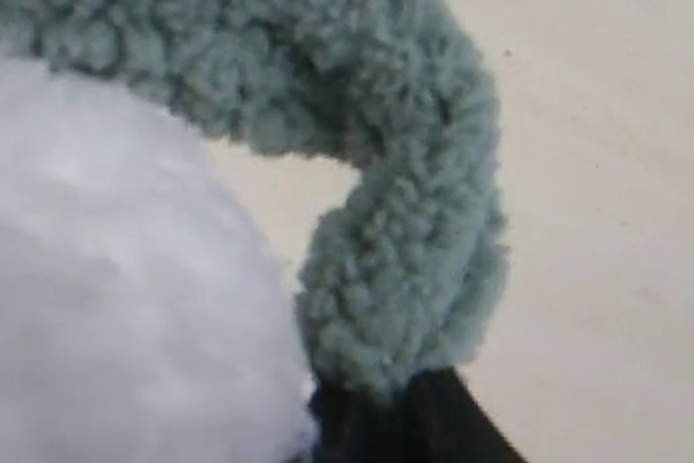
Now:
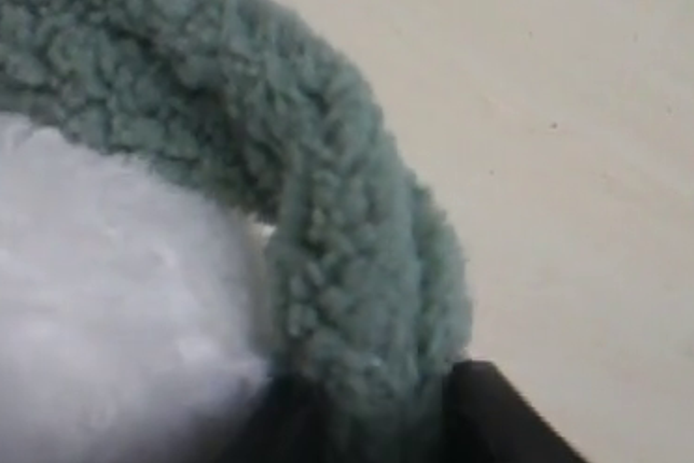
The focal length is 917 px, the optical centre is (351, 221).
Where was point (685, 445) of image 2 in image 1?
[640, 387]
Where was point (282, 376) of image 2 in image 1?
moved
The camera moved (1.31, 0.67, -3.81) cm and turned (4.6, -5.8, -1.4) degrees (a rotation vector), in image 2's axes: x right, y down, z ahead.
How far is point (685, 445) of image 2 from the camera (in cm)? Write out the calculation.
Same point in image 1: (640, 387)
Lens distortion: small
With the camera's turn undone = (640, 387) rotated by (-4.6, 5.8, 1.4) degrees = (747, 481)
Parallax in x = 747 − 685 = 62 px
Pixels from centre = 747 − 351 = 396 px
Depth = (focal length × move right − pixels from centre × move ahead) / parallax = (917 × 1.31 − 396 × (-3.81)) / 62 = (1201.27 − (-1508.76)) / 62 = 2710.03 / 62 = 43.7 cm
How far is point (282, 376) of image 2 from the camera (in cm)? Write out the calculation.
Same point in image 1: it moved, so can't triangulate
Depth ≈ 11.3 cm
